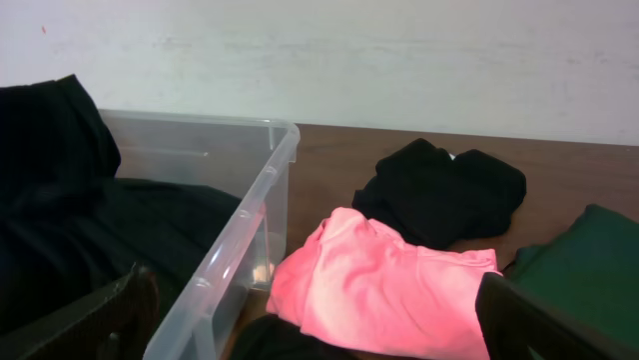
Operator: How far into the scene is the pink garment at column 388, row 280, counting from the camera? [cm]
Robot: 24.4 centimetres
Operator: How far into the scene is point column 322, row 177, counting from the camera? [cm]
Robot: 46.4 centimetres
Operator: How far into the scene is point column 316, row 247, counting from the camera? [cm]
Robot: 28.5 centimetres
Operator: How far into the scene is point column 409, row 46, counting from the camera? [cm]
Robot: 52.5 centimetres
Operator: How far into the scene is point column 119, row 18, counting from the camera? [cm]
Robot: 60.0 centimetres
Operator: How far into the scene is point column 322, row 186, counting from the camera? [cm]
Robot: 44.4 centimetres
